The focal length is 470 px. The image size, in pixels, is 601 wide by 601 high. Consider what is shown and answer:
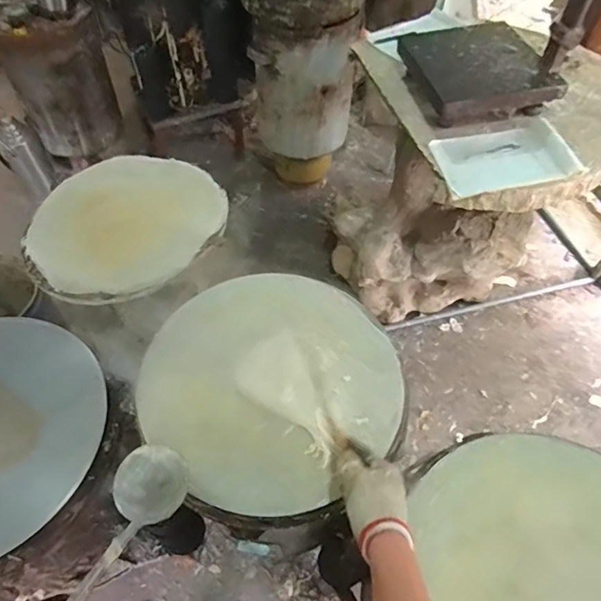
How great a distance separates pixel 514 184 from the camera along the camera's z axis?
112.1cm

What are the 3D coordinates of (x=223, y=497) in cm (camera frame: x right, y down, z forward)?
(-10.3, 26.4, 61.5)

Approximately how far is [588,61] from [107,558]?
1.75 meters

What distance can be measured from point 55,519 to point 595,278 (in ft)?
6.52

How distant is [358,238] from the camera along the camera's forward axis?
165.8cm

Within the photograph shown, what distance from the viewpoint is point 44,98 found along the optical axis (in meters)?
1.87

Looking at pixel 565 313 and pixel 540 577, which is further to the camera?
pixel 565 313

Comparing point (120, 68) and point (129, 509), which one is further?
point (120, 68)

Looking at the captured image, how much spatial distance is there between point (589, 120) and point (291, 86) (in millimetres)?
958

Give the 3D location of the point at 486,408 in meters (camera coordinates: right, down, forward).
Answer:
(0.613, 0.360, 1.578)

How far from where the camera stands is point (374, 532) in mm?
478

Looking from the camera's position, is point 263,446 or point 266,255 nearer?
point 263,446

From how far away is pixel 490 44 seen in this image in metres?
1.34

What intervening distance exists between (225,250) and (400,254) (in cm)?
68.8

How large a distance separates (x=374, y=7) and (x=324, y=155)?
778 millimetres

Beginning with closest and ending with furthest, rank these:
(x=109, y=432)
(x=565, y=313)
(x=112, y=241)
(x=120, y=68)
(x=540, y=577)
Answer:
1. (x=540, y=577)
2. (x=109, y=432)
3. (x=112, y=241)
4. (x=565, y=313)
5. (x=120, y=68)

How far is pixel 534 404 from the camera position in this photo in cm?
157.3

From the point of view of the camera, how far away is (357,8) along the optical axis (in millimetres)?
1623

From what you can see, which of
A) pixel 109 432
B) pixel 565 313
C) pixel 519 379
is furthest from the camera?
pixel 565 313

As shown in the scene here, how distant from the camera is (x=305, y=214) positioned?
219.7cm

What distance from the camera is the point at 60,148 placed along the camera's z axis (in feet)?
6.86

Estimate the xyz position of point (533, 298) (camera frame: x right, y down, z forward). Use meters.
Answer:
(0.890, -0.005, 1.866)

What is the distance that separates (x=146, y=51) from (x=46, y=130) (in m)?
0.54
